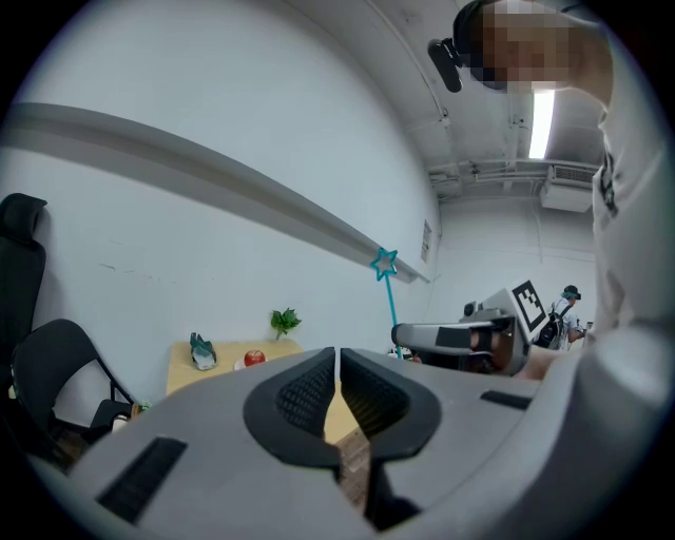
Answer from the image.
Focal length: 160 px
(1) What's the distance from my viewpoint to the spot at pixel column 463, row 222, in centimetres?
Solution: About 233.9 cm.
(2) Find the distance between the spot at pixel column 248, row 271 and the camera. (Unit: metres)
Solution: Roughly 0.710 m from the viewpoint.
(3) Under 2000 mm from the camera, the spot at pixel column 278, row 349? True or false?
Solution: True.
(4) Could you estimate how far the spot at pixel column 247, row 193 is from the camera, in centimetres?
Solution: The depth is 65.5 cm.
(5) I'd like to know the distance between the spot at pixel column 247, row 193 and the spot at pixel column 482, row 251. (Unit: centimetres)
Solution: They're about 307.5 cm apart.
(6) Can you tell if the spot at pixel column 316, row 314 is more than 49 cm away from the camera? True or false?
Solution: True.
